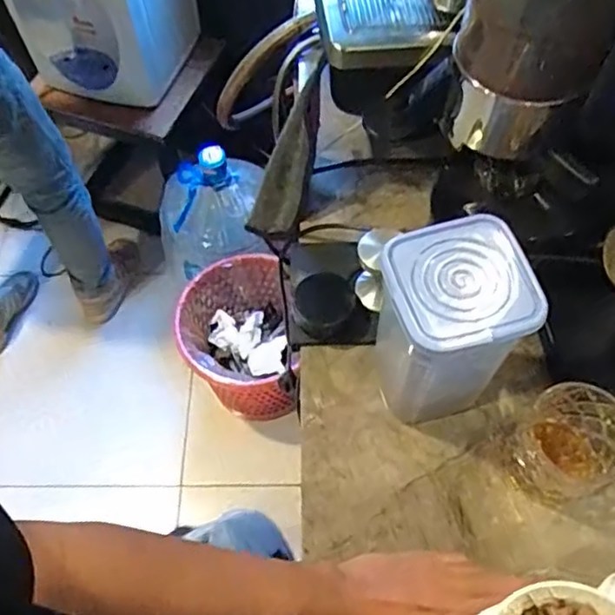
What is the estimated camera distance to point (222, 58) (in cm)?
152.2

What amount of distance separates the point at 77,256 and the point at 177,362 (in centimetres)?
40.3

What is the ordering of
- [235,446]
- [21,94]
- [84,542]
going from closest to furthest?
[84,542]
[21,94]
[235,446]

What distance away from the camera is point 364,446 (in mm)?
601

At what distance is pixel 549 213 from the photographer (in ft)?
1.937

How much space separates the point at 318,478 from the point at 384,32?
17.60 inches

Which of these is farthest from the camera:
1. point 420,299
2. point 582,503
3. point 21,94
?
point 21,94

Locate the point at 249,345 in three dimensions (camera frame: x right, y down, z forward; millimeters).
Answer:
(-136, 89, 1466)

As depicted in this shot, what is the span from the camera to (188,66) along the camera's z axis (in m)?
1.530

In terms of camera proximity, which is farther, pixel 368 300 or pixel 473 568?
pixel 368 300

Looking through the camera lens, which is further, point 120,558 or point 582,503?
point 582,503

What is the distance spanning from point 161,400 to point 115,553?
134.2 cm

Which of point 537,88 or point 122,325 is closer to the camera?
point 537,88

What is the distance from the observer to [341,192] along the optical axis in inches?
29.64

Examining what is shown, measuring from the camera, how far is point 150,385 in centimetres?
169.9

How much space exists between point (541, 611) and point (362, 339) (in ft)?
1.064

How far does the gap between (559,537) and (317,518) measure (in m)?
0.215

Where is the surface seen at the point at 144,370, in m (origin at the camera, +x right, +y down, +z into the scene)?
(-0.446, 0.173, 1.707)

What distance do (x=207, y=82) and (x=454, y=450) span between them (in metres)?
1.245

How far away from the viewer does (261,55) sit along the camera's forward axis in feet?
3.042

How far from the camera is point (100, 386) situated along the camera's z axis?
1.724 meters

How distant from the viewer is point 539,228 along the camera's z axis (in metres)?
0.603

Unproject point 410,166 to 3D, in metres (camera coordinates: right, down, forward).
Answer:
(0.125, -0.172, 0.759)
